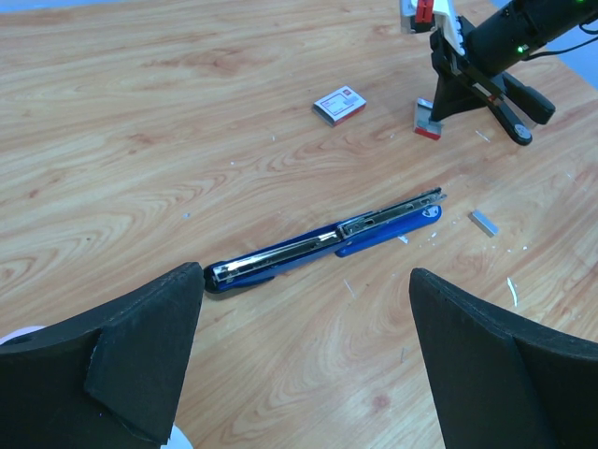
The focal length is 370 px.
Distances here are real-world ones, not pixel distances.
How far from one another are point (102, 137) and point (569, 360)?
1.395 ft

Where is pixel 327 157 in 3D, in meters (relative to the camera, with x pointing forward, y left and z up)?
(0.443, -0.028, 0.085)

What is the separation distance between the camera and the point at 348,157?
451 mm

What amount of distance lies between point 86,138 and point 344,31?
0.431 meters

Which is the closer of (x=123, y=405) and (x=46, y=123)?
(x=123, y=405)

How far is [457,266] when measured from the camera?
40.8 centimetres

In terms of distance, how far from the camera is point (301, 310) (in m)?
0.338

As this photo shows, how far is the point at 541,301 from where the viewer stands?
41.2cm

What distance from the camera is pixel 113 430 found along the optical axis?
8.8cm

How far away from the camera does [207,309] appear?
1.042ft

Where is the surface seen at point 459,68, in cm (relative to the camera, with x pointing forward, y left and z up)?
(38.0, -16.2, 16.7)

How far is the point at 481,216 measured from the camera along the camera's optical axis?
44.8cm

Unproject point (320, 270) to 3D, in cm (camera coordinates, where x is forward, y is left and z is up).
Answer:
(36.3, -1.5, -4.3)

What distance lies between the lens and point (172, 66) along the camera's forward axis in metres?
0.456

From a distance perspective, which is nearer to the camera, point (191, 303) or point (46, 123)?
point (191, 303)

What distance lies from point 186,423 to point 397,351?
0.191 m

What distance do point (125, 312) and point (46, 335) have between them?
18 millimetres

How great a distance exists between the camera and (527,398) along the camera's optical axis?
0.241 ft

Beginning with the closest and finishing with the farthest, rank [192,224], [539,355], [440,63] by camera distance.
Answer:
[539,355] < [192,224] < [440,63]

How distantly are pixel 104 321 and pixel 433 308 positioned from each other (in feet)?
0.322

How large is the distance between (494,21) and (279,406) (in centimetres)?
42.2

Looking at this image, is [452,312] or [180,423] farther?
[180,423]

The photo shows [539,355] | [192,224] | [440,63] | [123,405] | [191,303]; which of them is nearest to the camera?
[539,355]
